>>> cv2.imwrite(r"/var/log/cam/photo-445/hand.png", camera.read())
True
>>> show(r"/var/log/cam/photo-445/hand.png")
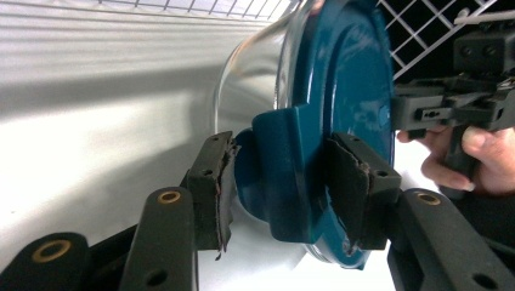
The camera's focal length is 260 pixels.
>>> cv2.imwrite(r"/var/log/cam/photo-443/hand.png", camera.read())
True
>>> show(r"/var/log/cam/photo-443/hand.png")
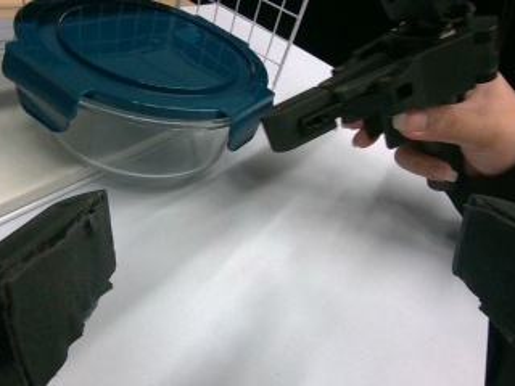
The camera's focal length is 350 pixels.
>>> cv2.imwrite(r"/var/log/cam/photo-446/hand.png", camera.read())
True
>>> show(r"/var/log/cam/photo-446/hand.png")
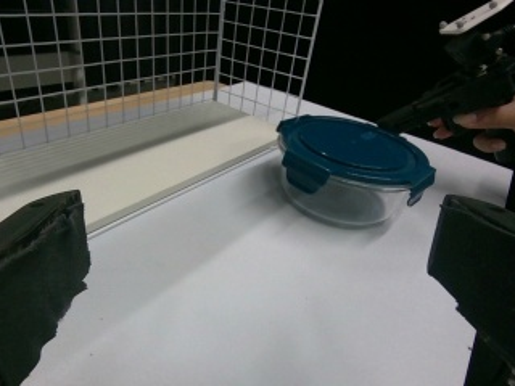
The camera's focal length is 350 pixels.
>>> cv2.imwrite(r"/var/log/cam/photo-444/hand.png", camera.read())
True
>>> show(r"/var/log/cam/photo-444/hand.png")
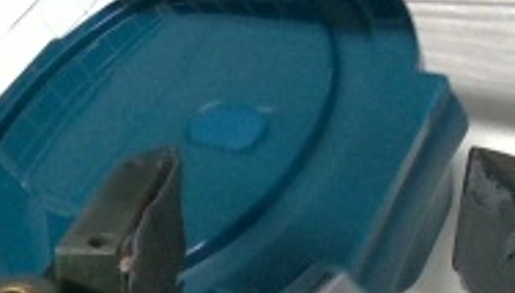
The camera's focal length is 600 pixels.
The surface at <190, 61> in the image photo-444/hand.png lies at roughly 19 cm from the camera.
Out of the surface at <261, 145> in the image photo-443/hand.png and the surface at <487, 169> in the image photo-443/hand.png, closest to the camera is the surface at <487, 169> in the image photo-443/hand.png.
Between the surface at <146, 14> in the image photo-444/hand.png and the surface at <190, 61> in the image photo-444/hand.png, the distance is 4 cm.
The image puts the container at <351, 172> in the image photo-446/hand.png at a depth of 31 cm.
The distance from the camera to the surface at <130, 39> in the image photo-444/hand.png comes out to 22 cm.
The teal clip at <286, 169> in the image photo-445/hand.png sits 9 cm from the camera.
